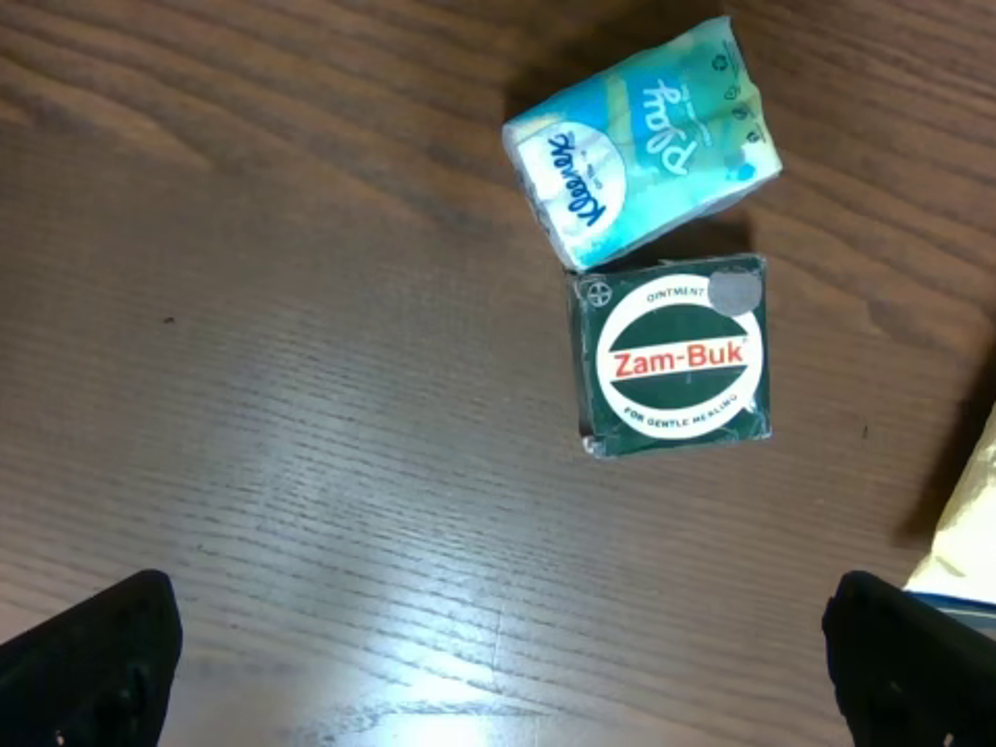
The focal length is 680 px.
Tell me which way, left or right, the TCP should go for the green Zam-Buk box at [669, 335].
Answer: I'm going with right.
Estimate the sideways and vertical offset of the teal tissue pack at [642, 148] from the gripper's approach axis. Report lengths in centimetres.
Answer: The alignment correction needed for the teal tissue pack at [642, 148] in the end effector's frame is 4.4 cm to the right and 4.4 cm up.
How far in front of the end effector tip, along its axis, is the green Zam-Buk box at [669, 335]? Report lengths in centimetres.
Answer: Around 13.5 cm forward.
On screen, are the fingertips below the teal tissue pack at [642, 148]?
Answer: Yes.
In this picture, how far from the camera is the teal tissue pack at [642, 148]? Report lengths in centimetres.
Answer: The teal tissue pack at [642, 148] sits about 20.2 cm away.
